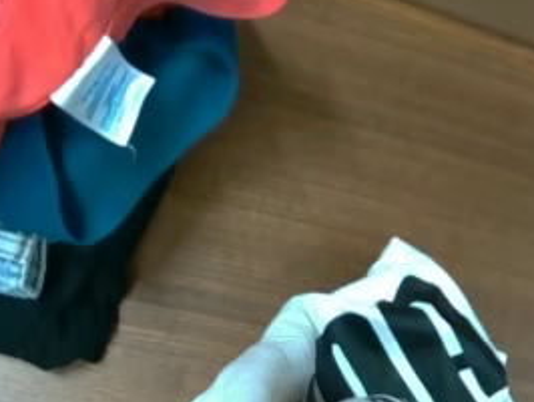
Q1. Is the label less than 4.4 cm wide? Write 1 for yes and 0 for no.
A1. 1

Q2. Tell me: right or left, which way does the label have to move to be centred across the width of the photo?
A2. right

